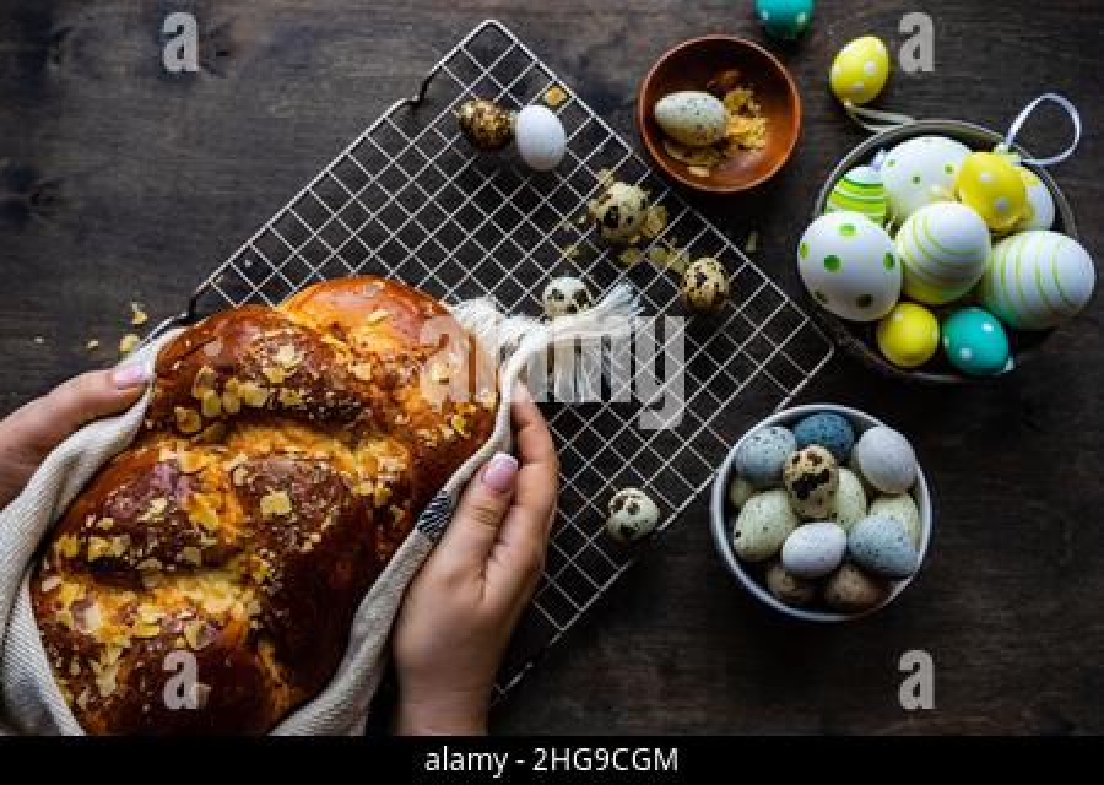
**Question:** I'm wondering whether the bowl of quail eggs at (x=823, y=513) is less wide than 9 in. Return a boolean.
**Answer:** True

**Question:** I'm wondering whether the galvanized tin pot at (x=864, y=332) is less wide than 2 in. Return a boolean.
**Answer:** False

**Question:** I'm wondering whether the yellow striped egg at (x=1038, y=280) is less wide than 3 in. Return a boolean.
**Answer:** True

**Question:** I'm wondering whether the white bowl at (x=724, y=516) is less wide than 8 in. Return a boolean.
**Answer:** True

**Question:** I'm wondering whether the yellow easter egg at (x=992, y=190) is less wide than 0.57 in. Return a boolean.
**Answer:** False

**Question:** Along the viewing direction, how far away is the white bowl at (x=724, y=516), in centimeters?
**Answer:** 92.1 cm.

